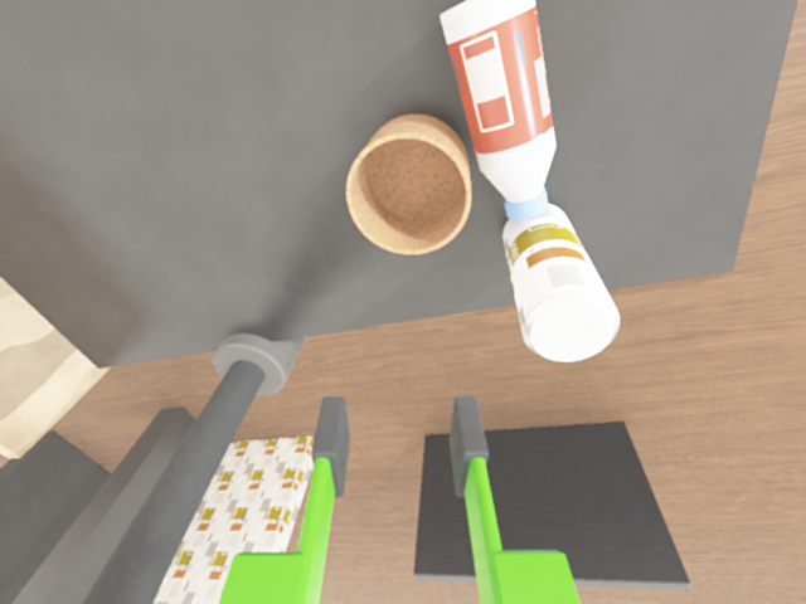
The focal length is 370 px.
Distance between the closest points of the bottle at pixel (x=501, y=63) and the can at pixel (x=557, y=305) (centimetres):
0.6 cm
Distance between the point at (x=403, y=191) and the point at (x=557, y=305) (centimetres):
16.5 cm
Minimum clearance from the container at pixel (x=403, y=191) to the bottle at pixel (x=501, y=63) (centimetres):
0.7 cm
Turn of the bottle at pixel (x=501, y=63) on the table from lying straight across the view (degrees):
69°
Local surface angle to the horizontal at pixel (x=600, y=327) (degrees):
0°
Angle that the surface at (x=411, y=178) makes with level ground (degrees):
0°
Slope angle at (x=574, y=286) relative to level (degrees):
89°
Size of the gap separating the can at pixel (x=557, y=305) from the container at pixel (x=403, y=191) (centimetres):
4.4 cm
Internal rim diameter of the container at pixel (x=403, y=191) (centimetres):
8.0 cm
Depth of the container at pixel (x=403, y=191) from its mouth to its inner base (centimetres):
5.6 cm
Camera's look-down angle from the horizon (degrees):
53°
